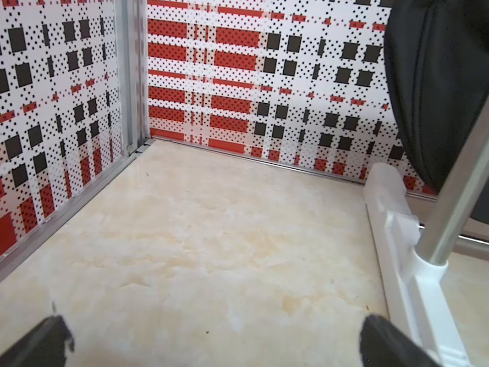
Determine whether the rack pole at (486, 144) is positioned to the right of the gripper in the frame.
yes
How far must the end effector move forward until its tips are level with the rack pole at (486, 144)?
12.4 centimetres
